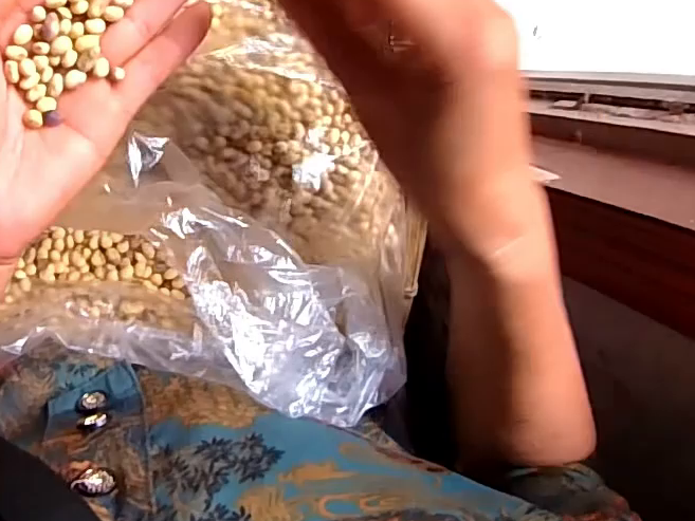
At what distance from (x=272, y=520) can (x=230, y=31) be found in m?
0.239

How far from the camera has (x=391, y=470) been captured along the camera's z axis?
242mm

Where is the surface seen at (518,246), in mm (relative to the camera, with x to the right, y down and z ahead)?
(68, -4, 250)

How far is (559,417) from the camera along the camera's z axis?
32.6 cm

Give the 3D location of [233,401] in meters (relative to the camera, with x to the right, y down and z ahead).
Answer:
(-0.044, 0.057, 0.257)

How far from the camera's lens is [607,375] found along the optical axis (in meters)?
0.507

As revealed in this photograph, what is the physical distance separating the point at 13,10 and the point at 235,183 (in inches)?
5.79

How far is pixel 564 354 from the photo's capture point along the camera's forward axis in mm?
314

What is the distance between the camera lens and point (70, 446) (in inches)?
9.24

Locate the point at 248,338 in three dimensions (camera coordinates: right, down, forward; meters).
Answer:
(-0.037, 0.030, 0.249)

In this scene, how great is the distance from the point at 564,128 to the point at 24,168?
19.37 inches

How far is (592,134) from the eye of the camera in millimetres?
540

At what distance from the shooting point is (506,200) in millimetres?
235

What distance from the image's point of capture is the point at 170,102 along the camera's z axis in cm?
31.2

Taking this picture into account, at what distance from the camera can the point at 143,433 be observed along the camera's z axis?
0.239 metres
